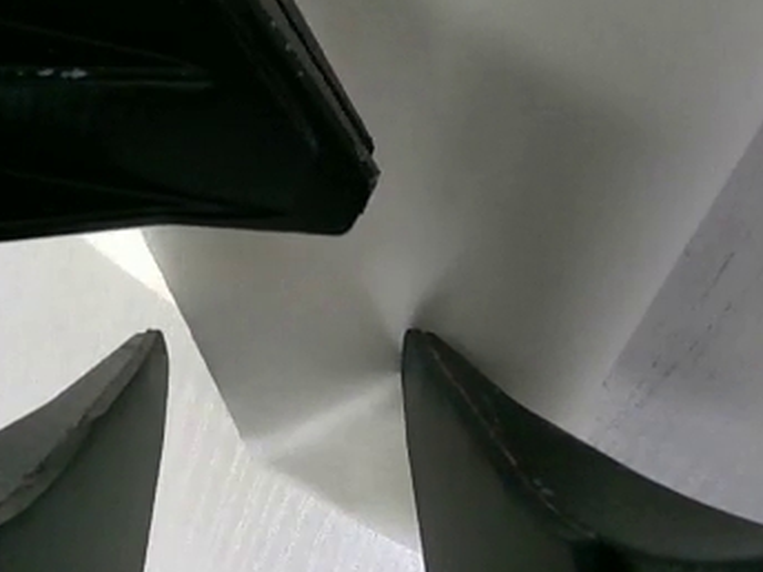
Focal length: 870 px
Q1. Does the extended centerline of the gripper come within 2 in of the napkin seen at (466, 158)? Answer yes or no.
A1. Yes.

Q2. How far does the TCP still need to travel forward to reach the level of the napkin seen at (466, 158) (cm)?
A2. 2.7 cm.

